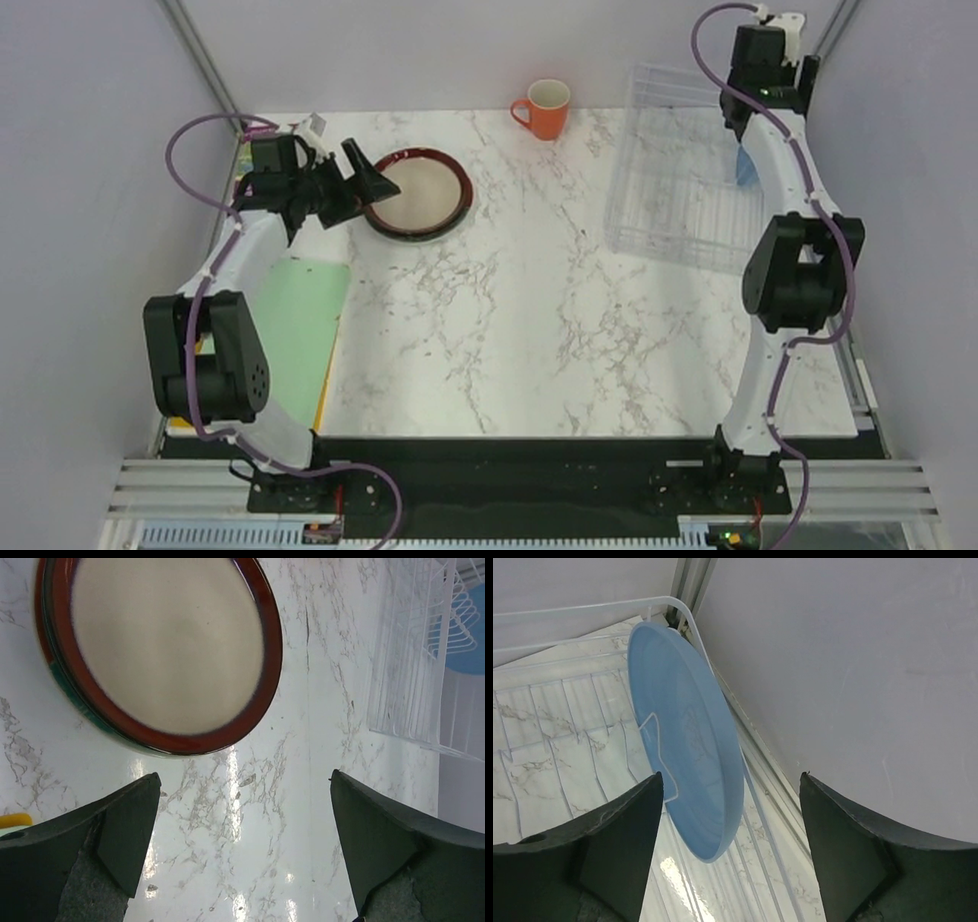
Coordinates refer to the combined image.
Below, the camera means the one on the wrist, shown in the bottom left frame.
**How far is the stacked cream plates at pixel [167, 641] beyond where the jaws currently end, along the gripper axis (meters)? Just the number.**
0.134

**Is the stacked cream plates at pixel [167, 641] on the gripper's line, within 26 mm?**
no

